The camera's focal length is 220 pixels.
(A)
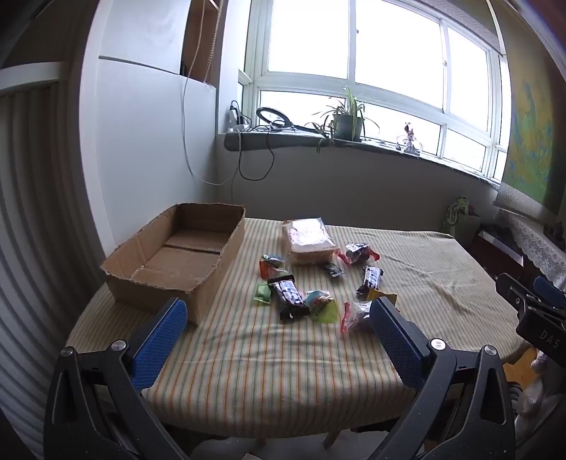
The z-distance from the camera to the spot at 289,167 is 83.8 cm.
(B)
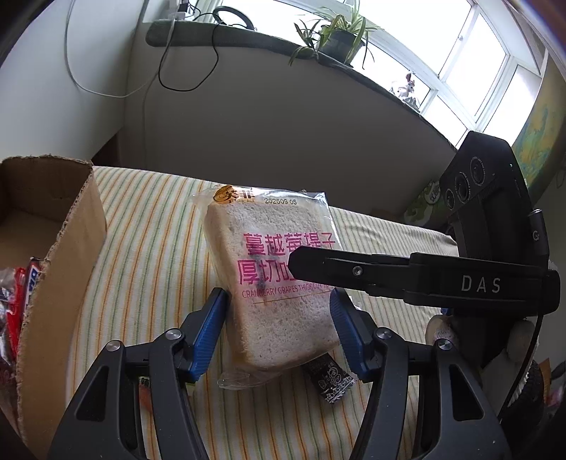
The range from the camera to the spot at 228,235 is 11.4 cm.
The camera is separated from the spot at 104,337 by 9.5 cm.
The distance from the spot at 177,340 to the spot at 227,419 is 7.6 cm.
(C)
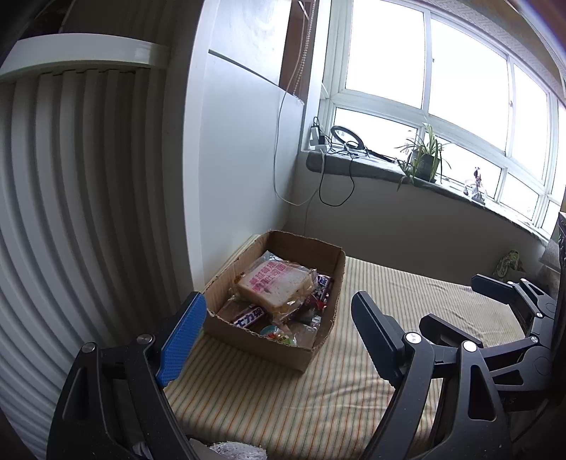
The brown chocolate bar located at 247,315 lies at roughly 29.4 cm from the camera.
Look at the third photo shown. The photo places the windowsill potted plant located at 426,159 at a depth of 67.6 cm.
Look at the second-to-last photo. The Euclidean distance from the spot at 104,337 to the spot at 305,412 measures 14.1 cm.
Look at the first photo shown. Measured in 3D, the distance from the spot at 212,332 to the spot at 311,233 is 25.0 cm.
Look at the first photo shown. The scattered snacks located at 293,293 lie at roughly 28.8 cm from the camera.
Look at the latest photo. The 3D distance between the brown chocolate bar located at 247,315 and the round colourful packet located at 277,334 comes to 5.4 cm.
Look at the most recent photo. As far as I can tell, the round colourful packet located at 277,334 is 26.7 cm from the camera.
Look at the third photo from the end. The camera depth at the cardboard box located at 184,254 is 37.8 cm.
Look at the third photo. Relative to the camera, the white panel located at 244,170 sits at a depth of 43.8 cm.
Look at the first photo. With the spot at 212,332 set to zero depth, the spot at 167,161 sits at 25.4 cm.
